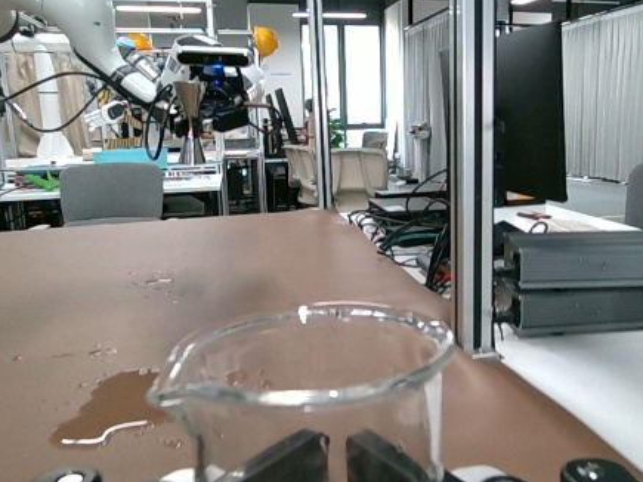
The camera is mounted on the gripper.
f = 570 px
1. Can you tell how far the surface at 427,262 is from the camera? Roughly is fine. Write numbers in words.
One hundred six centimetres
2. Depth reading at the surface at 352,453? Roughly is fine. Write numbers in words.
Ten centimetres
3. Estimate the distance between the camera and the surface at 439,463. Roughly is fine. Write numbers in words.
Eleven centimetres
